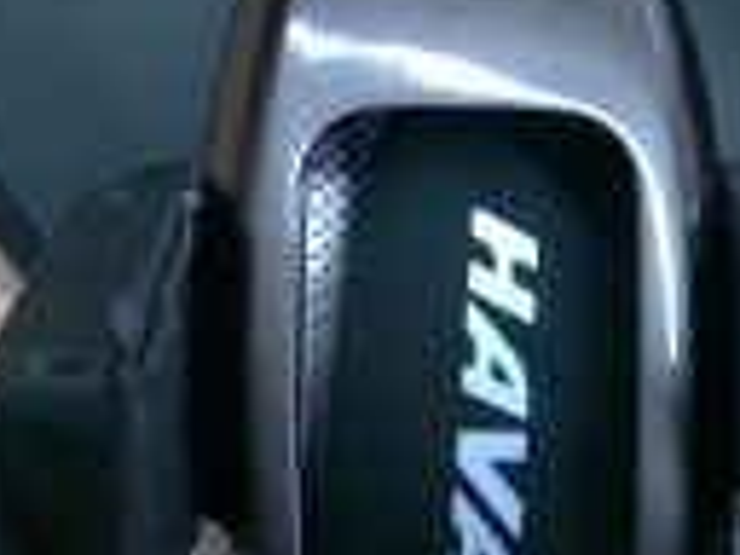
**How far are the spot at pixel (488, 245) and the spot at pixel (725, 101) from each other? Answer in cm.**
9.4

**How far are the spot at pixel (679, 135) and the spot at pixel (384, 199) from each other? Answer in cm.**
2.0

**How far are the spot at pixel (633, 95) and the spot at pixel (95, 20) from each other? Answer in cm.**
9.9

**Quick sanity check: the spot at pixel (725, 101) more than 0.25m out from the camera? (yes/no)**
no

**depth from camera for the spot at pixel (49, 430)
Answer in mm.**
68

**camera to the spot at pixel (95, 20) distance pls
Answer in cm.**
16.3

